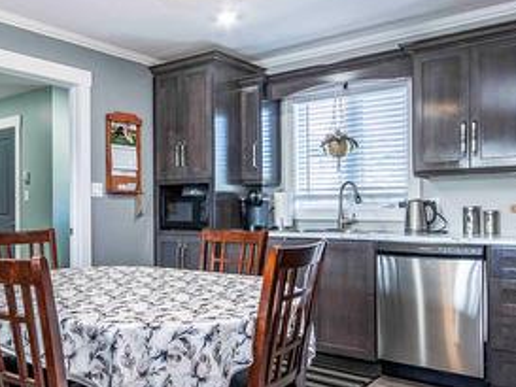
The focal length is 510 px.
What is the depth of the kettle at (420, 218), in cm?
374.6
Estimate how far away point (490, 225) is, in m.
3.504
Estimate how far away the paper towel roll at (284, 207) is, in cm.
455.1
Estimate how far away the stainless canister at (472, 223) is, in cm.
355.6
